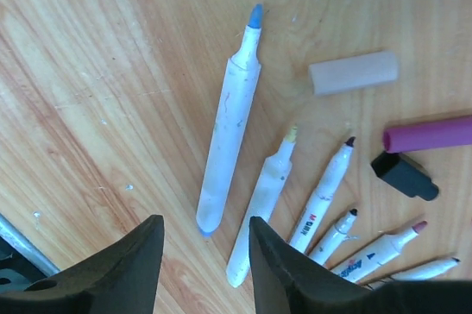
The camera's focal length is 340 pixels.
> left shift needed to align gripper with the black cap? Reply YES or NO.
NO
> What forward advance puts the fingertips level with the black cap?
17 mm
